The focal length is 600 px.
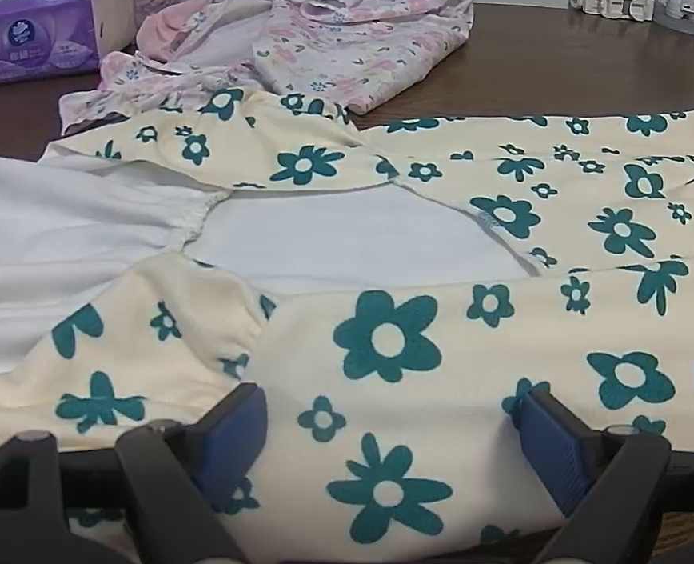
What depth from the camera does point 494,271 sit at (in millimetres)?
219

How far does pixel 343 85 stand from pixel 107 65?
16.7 cm

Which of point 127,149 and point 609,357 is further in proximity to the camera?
point 127,149

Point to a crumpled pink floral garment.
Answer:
[314, 34]

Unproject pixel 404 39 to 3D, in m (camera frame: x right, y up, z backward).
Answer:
(0.039, 0.175, -0.403)

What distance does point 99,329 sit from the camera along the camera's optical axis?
0.167m

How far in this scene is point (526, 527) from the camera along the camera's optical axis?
134 mm

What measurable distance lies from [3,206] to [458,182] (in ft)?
0.718

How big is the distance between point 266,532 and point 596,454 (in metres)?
0.078

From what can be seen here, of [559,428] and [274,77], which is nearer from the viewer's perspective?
[559,428]

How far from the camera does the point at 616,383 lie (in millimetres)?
158

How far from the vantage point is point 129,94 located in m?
0.355

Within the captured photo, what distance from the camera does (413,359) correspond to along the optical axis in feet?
0.547

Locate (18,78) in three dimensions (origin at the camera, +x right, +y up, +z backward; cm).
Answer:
(-28.1, 16.8, -42.6)

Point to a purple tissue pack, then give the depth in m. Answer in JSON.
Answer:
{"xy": [43, 34], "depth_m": 0.405}

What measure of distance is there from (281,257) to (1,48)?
1.217 ft

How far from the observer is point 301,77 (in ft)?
1.174

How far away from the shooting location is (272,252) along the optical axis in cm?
23.0

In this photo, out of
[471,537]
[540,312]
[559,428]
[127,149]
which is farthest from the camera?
[127,149]
